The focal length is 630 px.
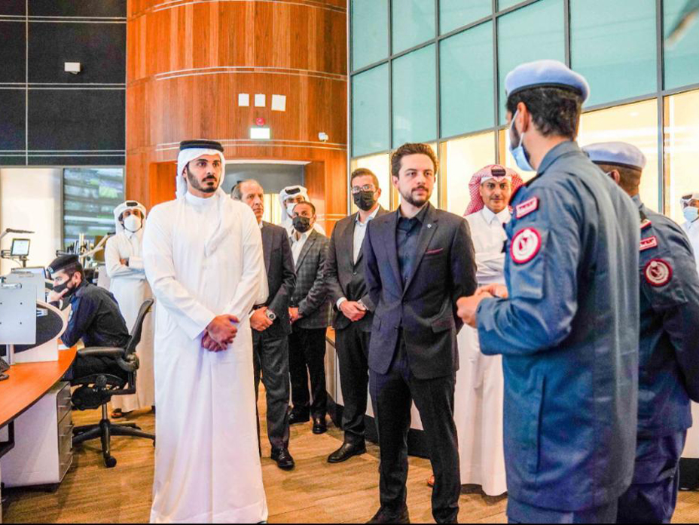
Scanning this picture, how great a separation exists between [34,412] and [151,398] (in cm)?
170

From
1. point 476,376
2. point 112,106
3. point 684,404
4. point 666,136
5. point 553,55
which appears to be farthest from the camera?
point 112,106

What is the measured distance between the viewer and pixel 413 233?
270cm

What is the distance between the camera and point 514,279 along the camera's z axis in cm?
136

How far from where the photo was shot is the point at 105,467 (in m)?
3.82

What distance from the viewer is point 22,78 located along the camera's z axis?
10.3 metres

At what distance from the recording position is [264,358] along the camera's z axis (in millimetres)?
3751

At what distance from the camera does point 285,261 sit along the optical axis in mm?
3814

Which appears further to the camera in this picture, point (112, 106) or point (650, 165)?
point (112, 106)

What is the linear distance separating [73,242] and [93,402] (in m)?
7.21

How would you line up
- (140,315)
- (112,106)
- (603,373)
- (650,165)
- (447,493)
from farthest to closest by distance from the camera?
(112,106)
(650,165)
(140,315)
(447,493)
(603,373)

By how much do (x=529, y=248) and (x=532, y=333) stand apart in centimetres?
18

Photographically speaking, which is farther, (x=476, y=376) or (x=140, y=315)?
(x=140, y=315)

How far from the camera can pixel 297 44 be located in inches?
377

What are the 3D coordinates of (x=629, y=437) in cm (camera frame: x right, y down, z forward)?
(63, 40, 141)

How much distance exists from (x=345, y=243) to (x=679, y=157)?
27.7ft

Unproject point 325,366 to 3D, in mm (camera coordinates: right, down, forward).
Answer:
(-191, 815, 4905)

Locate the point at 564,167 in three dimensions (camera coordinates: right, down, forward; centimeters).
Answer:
(48, -21, 138)

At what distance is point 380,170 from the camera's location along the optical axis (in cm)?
928

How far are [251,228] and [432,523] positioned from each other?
160 centimetres

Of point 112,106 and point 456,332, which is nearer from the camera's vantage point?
point 456,332

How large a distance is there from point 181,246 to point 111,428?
6.44 ft

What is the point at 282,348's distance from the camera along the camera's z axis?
148 inches
